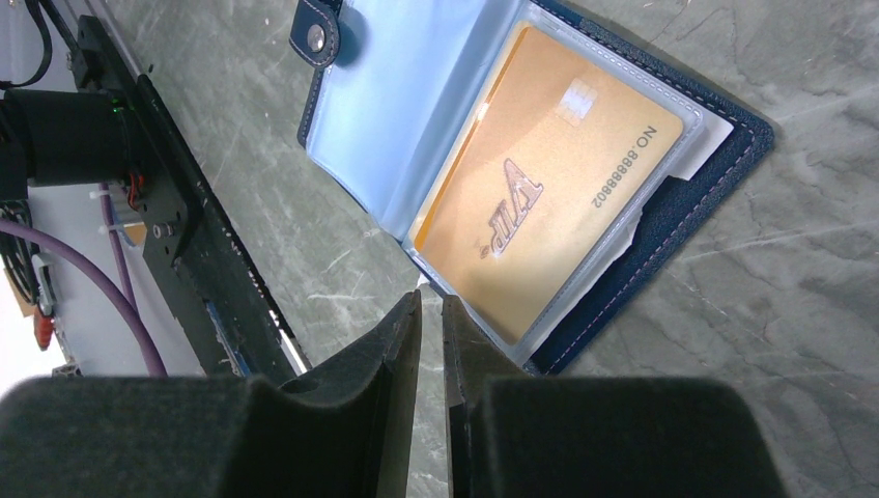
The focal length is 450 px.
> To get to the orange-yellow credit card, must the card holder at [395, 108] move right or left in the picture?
Right
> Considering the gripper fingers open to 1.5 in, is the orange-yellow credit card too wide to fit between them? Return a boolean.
True
